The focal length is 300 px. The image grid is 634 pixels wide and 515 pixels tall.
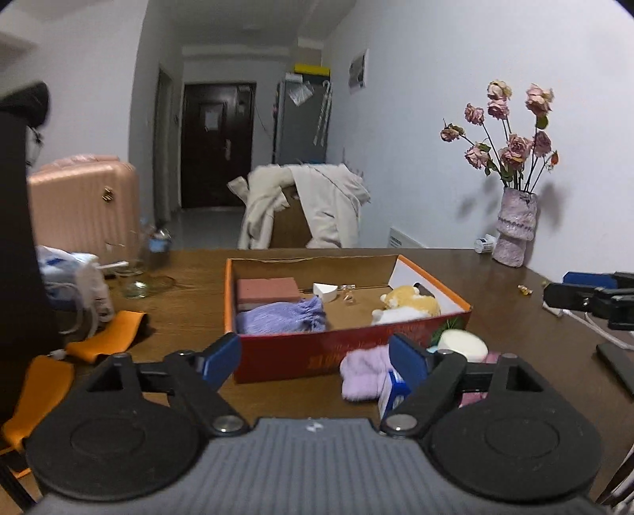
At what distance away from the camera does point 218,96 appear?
3923 mm

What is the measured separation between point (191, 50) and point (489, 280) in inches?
187.56

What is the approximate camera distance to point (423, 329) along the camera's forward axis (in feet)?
1.157

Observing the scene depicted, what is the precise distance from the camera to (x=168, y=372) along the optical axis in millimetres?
81

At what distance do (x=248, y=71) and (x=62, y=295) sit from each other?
470.5 cm

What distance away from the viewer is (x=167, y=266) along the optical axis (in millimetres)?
603

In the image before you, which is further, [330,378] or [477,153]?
[477,153]

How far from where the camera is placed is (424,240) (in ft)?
4.672

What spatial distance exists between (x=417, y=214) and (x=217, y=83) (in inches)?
159.45

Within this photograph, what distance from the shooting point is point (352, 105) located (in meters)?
2.263

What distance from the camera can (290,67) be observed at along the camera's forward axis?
11.498 feet

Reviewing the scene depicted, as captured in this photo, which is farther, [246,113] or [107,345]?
[246,113]

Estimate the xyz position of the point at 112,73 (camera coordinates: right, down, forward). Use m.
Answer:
(-1.844, -1.724, 1.776)

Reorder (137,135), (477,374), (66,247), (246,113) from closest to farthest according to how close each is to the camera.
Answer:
(477,374) → (66,247) → (137,135) → (246,113)

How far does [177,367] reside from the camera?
0.278 feet

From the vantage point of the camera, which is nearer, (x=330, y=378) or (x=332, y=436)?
(x=332, y=436)

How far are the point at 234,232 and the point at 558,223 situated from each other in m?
3.315

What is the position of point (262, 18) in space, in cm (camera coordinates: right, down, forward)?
(-64.0, -291.7, 256.8)

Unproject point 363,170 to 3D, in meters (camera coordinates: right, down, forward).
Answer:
(0.356, -0.704, 2.123)

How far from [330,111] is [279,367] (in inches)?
119.95

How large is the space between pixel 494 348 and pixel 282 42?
450.4 centimetres

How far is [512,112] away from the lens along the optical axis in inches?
30.38

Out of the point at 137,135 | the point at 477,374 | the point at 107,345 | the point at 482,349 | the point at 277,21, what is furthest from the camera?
the point at 277,21
